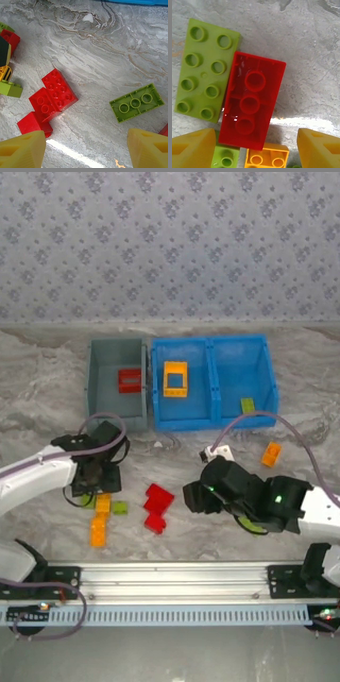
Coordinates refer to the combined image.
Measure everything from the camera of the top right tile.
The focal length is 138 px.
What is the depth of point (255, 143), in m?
0.097
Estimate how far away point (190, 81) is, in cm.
8.9
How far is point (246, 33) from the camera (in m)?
0.100
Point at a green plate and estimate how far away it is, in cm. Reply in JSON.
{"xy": [205, 70], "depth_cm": 8.6}
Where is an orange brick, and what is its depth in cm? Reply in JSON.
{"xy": [266, 159], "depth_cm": 10.6}
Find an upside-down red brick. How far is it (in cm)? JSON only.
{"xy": [252, 100], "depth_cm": 9.4}
